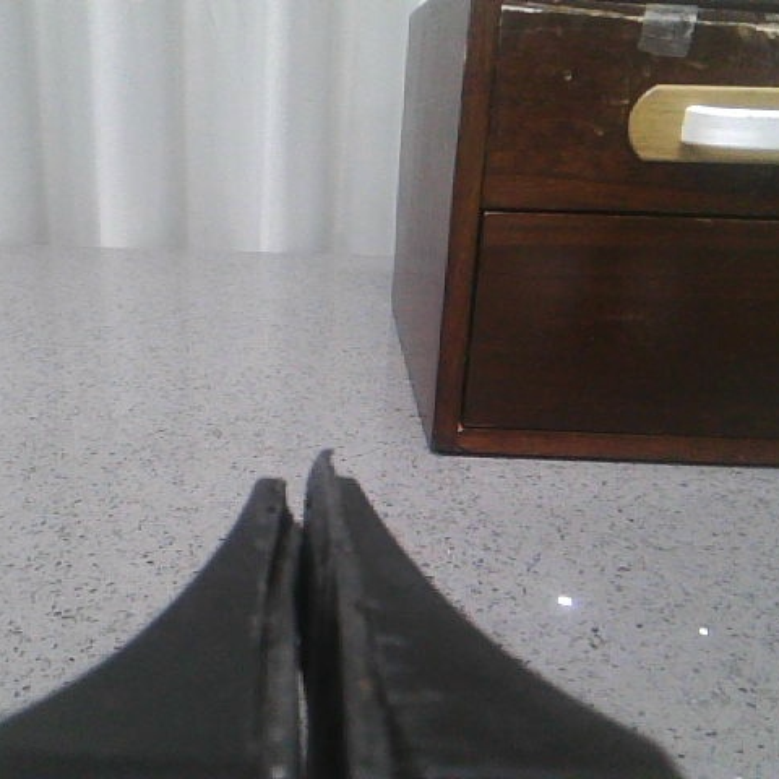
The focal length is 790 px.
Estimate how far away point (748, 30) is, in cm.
30.8
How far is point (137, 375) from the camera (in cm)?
46.2
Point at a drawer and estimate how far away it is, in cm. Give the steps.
Position in the image: (635, 325)
Endpoints: (644, 435), (652, 218)
Span in pixels = sqrt((652 - 644)**2 + (435 - 218)**2) = 217 px
True span ~ 9.9 cm
Distance = focal length * true span / span in pixels = 790 * 9.9 / 217 = 36.0 cm
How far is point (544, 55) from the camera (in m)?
0.314
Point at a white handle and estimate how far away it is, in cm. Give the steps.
Position in the image: (710, 129)
Endpoints: (753, 151), (755, 109)
Span in pixels = sqrt((755 - 753)**2 + (151 - 109)**2) = 42 px
True span ~ 1.5 cm
Distance = focal length * true span / span in pixels = 790 * 1.5 / 42 = 28.2 cm
